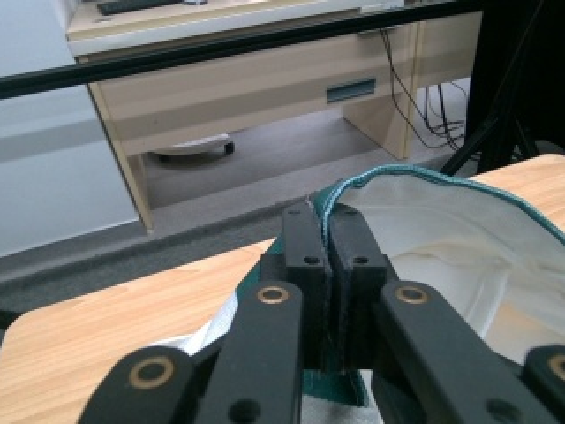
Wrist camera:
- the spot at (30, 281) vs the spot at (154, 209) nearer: the spot at (30, 281)
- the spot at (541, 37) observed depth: 4.0 feet
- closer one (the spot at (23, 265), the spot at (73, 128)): the spot at (73, 128)
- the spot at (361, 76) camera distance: 4.9 feet
